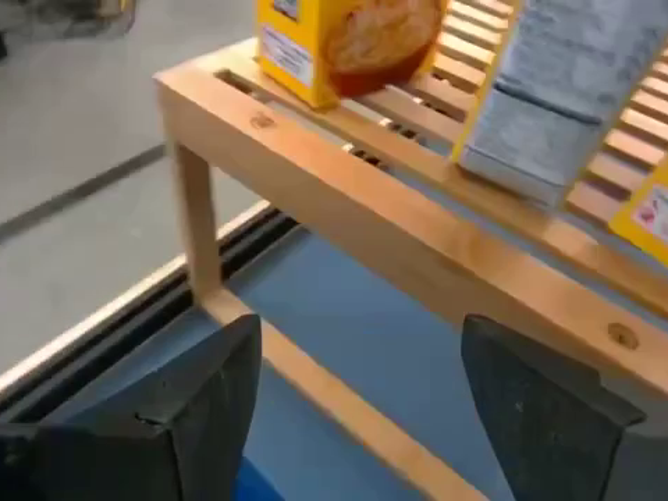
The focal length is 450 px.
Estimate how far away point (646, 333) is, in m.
0.128
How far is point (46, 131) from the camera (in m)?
1.801
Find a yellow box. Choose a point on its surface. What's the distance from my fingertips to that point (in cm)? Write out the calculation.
Where the fingertips would meet: pixel (364, 333), depth ≈ 11.0 cm
Yellow box: pixel (341, 46), depth ≈ 17.1 cm
Ahead = object depth - fingertip depth = 17.1 - 11.0 = 6.1 cm
Right of the fingertips ≈ -0.3 cm
Down from the fingertips ≈ -9.8 cm
Distance = √(ahead² + right² + down²) = √(6.1² + (-0.3)² + (-9.8)²) = 11.5 cm
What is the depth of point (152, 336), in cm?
29.4
